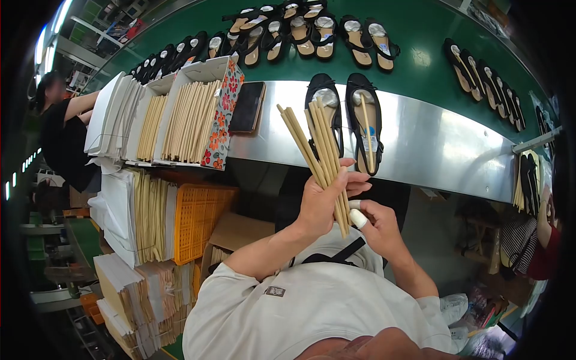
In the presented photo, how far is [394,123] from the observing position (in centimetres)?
131.9

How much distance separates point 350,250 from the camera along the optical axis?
41.6cm

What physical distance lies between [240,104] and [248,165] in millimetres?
781

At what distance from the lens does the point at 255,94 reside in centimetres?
48.0

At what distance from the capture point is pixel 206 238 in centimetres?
96.5

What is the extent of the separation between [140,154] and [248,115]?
460 millimetres

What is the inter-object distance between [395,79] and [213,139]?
572mm

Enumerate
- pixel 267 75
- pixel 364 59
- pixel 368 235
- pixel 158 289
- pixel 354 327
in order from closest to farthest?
1. pixel 354 327
2. pixel 368 235
3. pixel 364 59
4. pixel 267 75
5. pixel 158 289

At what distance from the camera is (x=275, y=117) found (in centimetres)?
151.8

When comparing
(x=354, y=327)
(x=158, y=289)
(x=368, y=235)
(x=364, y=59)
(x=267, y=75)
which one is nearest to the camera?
(x=354, y=327)

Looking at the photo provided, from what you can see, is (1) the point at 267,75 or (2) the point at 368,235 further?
(1) the point at 267,75

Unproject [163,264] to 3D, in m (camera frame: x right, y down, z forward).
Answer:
(-0.623, 0.446, 0.711)

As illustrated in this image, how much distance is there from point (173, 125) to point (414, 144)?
1.680 meters

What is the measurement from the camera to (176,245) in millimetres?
725

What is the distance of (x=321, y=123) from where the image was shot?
28.3 centimetres

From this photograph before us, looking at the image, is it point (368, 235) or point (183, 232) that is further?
point (183, 232)

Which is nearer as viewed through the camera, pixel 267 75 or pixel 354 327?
pixel 354 327

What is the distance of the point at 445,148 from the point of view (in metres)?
1.077

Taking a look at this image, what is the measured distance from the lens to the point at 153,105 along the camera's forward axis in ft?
1.793

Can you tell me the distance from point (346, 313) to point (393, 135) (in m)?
1.465

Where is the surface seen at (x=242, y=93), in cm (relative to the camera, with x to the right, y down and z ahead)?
(-12.9, -24.8, 50.1)

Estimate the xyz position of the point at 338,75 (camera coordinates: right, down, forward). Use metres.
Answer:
(0.159, -0.310, 0.488)

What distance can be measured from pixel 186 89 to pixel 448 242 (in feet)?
5.579
